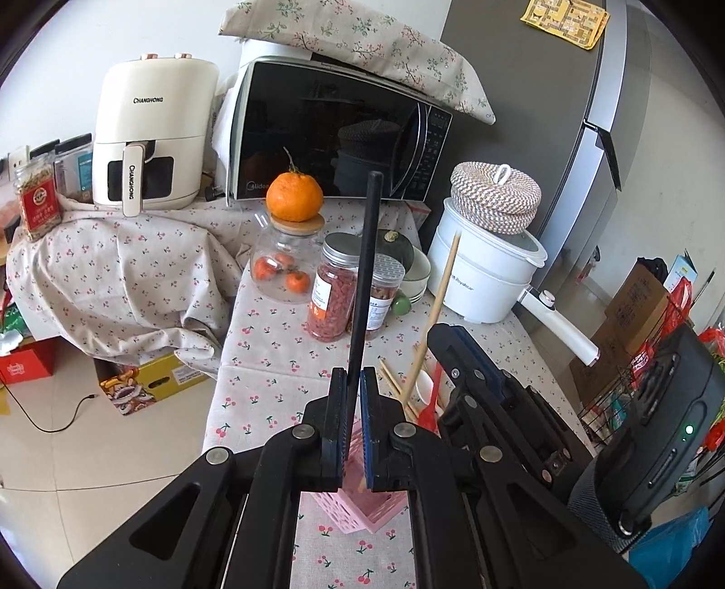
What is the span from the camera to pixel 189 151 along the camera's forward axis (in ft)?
1.230

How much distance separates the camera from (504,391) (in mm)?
137

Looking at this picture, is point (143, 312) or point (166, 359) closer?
point (143, 312)

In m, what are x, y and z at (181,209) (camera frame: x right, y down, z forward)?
(-0.331, -0.186, 0.435)

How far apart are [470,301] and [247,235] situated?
445 mm

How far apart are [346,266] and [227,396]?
21.1cm

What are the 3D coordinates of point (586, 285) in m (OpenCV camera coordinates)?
(2.336, -0.203, 2.065)

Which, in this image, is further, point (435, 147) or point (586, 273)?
point (586, 273)

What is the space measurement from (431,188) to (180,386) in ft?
2.833

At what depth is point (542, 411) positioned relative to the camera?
0.430 feet

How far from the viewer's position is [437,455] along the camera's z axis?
67 millimetres

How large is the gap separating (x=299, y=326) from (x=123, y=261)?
0.336 meters

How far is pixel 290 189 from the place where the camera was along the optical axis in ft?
1.143

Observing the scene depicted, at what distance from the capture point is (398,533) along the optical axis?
8.45 inches

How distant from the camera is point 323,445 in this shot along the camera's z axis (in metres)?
0.076

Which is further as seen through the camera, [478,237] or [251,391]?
[478,237]

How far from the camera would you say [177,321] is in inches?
19.83

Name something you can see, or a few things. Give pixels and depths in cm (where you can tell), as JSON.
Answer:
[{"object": "white spoon", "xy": [423, 385], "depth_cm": 37.8}, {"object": "microwave", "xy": [335, 132], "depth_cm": 43.0}, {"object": "orange", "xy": [295, 199], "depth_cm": 35.2}, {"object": "pink slotted basket", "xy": [362, 507]}, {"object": "black chopstick", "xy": [364, 281]}, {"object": "air fryer", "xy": [150, 135], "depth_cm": 29.4}]
